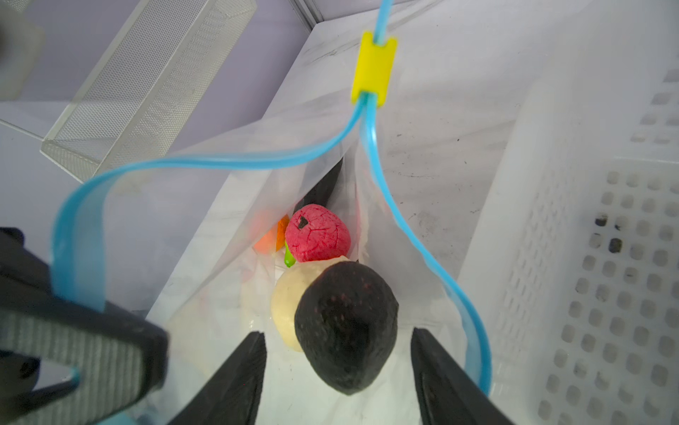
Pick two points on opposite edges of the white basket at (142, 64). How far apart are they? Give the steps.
Actual size ≈ 14.8 cm
Edges: (108, 49), (193, 108)
Size in pixels = √((193 − 108)² + (108 − 49)²) = 103 px
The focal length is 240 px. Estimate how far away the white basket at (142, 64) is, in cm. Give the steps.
Distance from the camera = focal length × actual size / size in pixels = 240 × 14.8 / 103 = 34.5 cm
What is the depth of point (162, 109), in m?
0.311
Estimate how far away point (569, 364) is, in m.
0.156
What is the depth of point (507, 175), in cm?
12.2
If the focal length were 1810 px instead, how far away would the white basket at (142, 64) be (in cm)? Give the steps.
Distance from the camera = focal length × actual size / size in pixels = 1810 × 14.8 / 103 = 260.1 cm
